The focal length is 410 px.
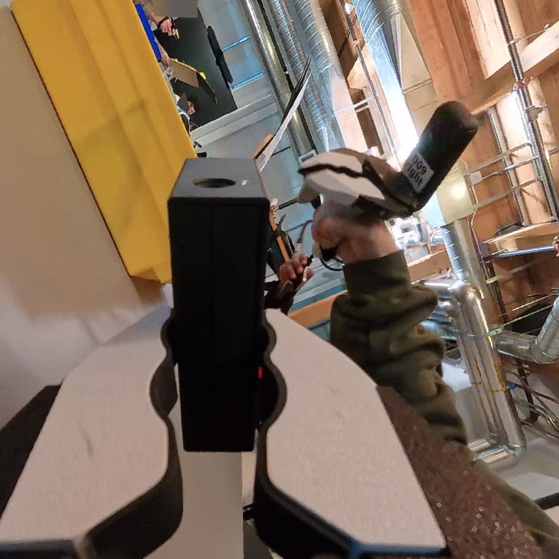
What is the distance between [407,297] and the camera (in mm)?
518

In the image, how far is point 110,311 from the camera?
286 millimetres

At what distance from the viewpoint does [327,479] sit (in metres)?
0.069

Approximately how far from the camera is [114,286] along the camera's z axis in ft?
1.055

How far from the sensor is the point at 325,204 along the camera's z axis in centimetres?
45.4

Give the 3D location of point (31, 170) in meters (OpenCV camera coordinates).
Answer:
(-0.162, -0.069, 0.260)

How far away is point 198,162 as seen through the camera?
12.6cm

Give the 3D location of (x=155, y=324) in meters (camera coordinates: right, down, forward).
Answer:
(-0.035, 0.013, 0.111)

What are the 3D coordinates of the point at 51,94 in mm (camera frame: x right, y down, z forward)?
(-210, -167, 382)

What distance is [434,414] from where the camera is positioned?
49.7 centimetres

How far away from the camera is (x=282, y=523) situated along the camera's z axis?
6.6cm

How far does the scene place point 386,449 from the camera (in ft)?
0.252
